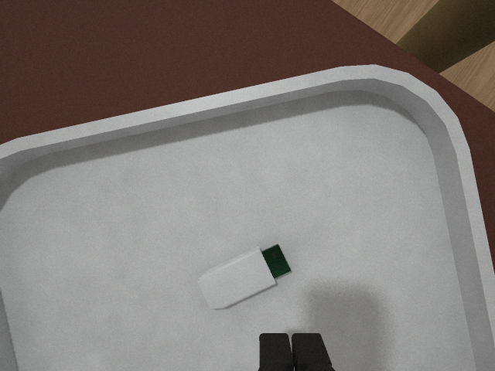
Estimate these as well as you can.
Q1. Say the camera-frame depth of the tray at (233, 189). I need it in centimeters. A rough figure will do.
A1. ~19 centimeters

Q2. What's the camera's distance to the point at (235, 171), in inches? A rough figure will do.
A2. ~7 inches

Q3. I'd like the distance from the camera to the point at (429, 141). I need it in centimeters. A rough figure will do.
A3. ~18 centimeters

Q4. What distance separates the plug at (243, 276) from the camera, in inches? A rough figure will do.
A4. ~7 inches

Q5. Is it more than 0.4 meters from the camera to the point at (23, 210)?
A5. no

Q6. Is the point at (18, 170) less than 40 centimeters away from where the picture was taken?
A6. yes

